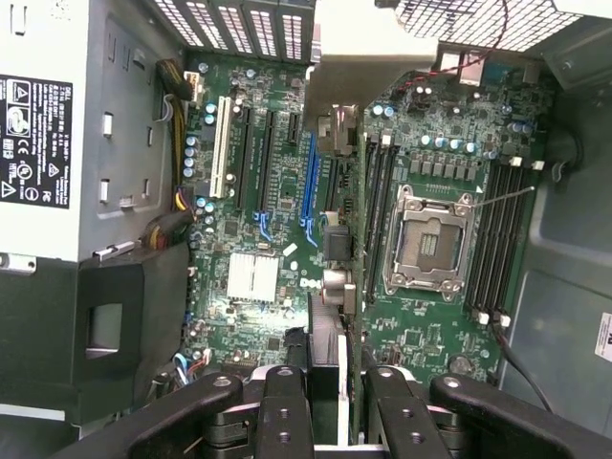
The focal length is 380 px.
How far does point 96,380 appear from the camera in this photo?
223 mm

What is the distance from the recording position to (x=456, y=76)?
308 mm

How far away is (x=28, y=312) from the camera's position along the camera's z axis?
0.673 ft

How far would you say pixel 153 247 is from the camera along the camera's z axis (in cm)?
27.8

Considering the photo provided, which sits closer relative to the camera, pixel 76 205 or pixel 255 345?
pixel 76 205

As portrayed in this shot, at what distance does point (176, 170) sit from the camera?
33.2 cm

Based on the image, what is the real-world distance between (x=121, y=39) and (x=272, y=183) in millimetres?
160

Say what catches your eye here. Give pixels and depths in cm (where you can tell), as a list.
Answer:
- motherboard (259,191): 33.4 cm
- gpu (336,259)

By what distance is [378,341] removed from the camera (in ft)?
1.190

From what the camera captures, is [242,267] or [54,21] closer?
[54,21]

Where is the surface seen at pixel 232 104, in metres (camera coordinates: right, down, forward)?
(-0.063, -0.113, 0.326)

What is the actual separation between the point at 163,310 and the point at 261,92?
0.659 feet

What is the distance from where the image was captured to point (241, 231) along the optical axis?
1.137ft

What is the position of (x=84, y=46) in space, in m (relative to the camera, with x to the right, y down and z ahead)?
(-0.112, -0.095, 0.189)

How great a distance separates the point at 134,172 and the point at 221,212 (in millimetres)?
96

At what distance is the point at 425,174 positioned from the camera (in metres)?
0.341

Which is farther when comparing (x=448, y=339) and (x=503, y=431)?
(x=448, y=339)

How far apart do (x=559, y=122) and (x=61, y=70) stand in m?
0.373
